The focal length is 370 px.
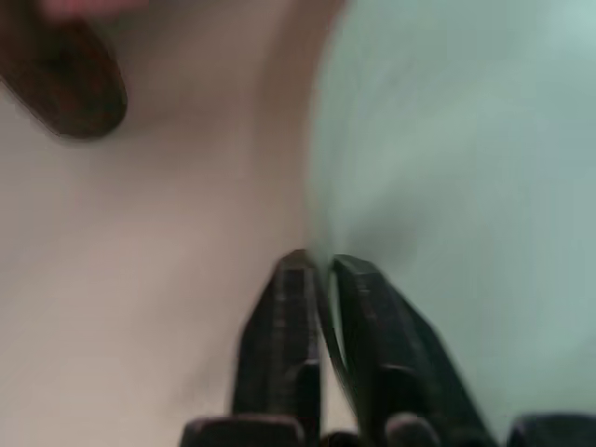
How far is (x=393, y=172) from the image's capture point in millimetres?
109

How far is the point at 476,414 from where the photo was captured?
6.1 cm

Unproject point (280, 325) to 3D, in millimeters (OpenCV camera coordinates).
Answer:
(-2, 18, 66)

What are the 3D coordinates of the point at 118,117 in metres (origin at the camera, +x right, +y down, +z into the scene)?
(-0.054, -0.033, 0.114)

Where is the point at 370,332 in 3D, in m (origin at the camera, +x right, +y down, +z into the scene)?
(0.014, 0.020, 0.067)

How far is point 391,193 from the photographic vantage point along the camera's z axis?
10.8 centimetres

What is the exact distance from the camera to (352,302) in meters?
0.076

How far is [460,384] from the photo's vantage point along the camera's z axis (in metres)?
0.065

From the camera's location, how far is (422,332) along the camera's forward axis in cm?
6.8

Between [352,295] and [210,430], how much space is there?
1.49 inches

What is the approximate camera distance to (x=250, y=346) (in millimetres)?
64

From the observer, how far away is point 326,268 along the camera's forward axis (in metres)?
0.093

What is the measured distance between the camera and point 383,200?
10.7cm
